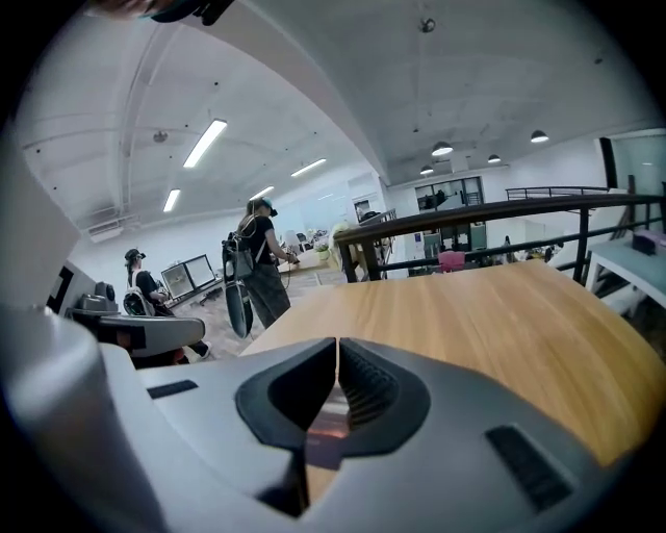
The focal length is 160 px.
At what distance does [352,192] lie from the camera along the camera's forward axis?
16.815ft

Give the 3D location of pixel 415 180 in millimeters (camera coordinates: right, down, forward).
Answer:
(3122, -3252, 5419)

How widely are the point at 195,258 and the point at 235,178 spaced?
3.978 m

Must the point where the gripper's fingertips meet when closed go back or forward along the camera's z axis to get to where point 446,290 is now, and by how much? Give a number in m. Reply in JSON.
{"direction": "forward", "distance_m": 0.389}

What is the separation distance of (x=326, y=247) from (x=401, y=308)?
1.057 meters

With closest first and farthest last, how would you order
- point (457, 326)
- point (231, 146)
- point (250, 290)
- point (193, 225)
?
point (457, 326)
point (250, 290)
point (231, 146)
point (193, 225)

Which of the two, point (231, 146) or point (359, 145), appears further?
point (231, 146)

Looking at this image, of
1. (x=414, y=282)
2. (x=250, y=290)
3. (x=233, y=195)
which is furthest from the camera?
(x=233, y=195)

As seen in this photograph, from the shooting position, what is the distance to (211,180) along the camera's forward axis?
3801mm

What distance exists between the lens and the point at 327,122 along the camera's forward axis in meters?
3.119

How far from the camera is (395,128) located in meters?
3.142

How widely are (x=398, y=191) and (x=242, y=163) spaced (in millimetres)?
5705

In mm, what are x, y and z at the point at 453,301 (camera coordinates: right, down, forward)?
(377, 128, 432)

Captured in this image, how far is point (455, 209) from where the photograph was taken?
592mm

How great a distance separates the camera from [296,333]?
0.504 meters

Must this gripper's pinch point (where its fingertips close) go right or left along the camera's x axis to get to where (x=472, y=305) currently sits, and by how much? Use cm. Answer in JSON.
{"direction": "right", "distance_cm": 42.0}

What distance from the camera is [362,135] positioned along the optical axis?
5.873 ft

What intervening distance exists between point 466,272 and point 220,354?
108.22 inches

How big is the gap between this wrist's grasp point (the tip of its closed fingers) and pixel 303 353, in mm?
28

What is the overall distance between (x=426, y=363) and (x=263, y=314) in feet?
4.622

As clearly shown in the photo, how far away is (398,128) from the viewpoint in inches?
123.69

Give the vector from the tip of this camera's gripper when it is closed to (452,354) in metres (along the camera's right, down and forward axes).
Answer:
(0.262, 0.152, 0.163)

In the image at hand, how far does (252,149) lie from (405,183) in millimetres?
5530

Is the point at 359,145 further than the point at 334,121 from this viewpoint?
Yes

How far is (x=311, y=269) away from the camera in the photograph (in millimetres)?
1371

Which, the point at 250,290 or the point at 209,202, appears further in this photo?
the point at 209,202

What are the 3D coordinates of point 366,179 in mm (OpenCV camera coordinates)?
(994, -2782, 4843)
